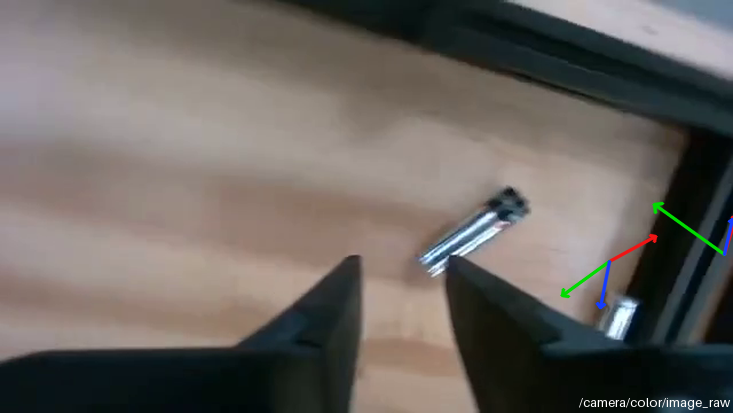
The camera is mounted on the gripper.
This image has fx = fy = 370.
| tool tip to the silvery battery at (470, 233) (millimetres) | 65 |
